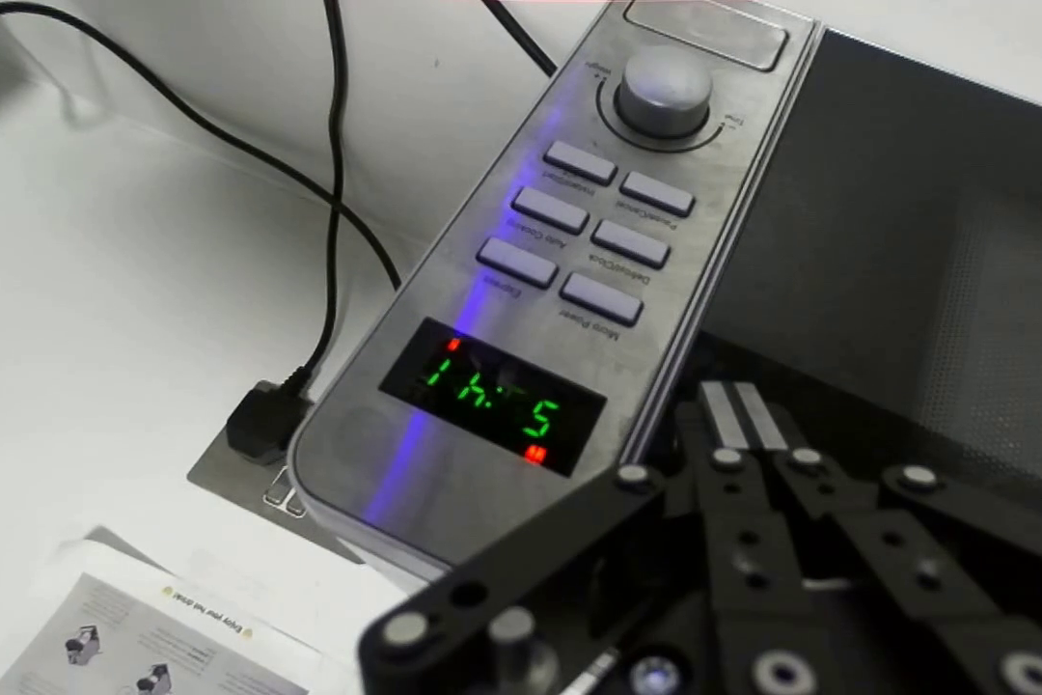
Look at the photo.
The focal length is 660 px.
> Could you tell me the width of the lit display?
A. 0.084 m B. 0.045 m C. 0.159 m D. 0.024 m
D
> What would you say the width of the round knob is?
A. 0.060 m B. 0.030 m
B
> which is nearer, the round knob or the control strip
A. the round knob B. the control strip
B
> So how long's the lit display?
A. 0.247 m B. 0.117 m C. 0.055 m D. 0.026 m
C
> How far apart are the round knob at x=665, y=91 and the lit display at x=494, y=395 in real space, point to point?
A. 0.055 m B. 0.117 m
B
